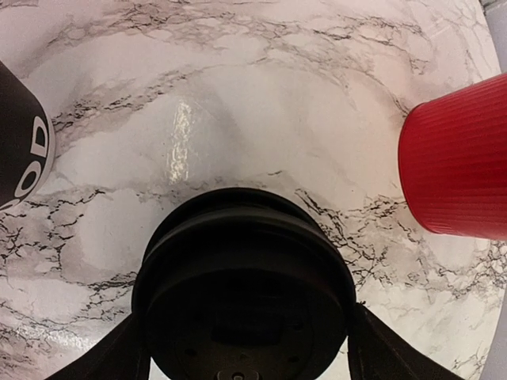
| the red cup near (453, 138) left/right from fingers | 11.8cm right |
| gripper-frame vertical shift to the red cup near (453, 138) | 5.8cm up |
| fingertip offset to the black-lidded black paper cup near (27, 140) | 9.3cm left, 6.7cm up, 2.6cm forward |
| the red cup near (453, 138) depth along approach from the gripper tips | 6.2cm |
